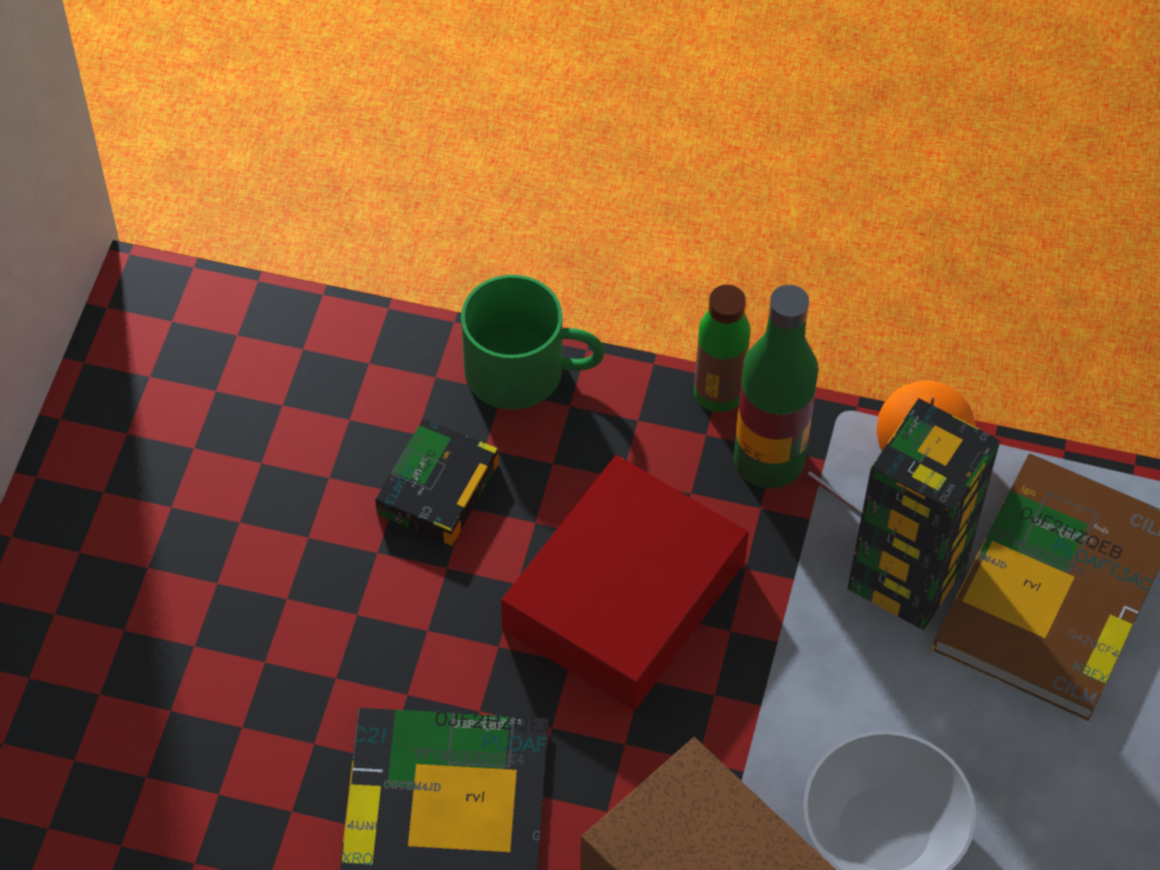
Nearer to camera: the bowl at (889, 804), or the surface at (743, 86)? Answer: bowl at (889, 804)
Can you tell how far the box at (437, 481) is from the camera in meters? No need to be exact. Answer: 2.2
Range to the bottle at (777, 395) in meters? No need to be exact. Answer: 2.1
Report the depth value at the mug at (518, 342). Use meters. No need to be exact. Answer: 2.3
